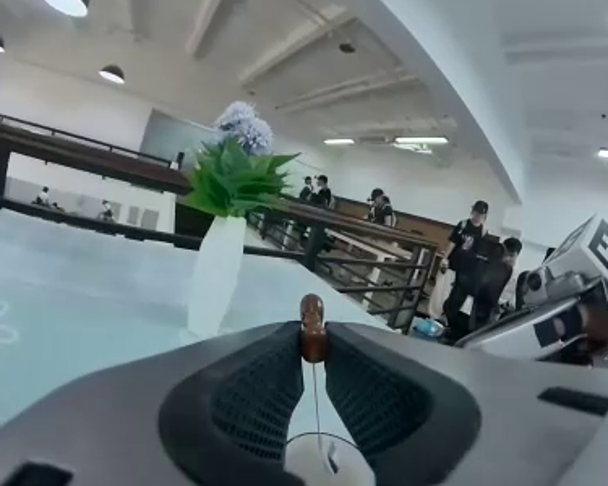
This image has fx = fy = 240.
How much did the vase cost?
The photo can't show what the vase cost.

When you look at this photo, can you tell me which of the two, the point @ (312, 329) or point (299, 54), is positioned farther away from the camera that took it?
point (299, 54)

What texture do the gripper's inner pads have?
The black inner pads have a grid-like, ridged texture.

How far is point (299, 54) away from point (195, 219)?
roughly 3.30 m

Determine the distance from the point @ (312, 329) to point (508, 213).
roughly 5.26 m

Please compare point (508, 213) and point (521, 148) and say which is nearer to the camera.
point (521, 148)

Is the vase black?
No, it's white.

